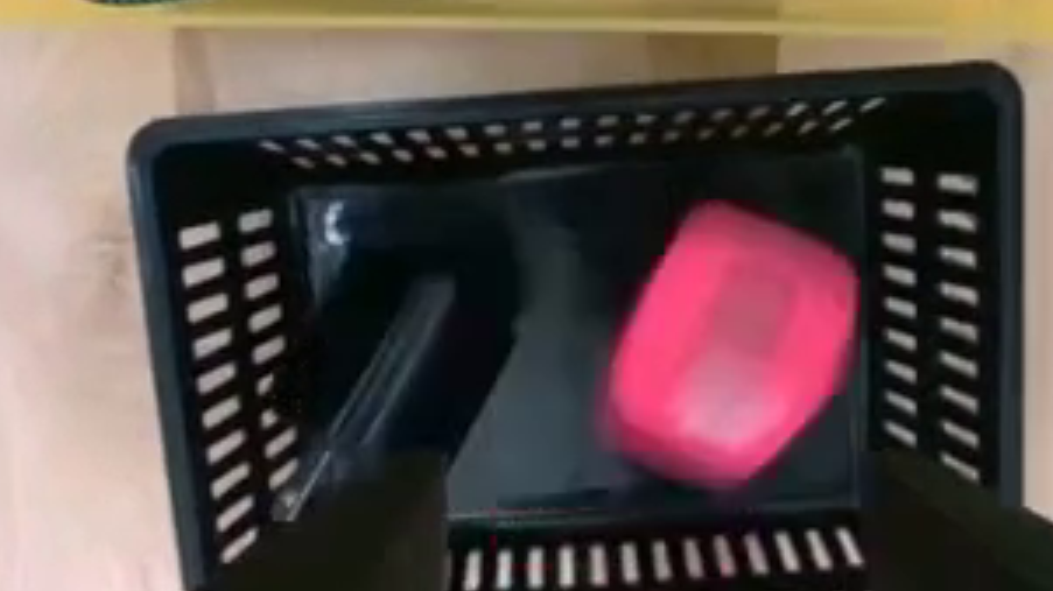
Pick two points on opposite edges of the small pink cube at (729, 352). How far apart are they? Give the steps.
Actual size: about 4.2 cm
Opposite edges: (639, 307), (827, 401)
Apparent size = sqrt((827 - 639)^2 + (401 - 307)^2) = 210 px
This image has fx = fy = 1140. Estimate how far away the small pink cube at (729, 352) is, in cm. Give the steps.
Distance = focal length * actual size / apparent size = 1140 * 4.2 / 210 = 22.8 cm
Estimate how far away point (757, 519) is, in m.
0.259
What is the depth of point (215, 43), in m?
0.244
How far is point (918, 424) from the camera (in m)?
0.236
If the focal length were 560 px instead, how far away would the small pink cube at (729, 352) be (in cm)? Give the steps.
Distance = focal length * actual size / apparent size = 560 * 4.2 / 210 = 11.2 cm
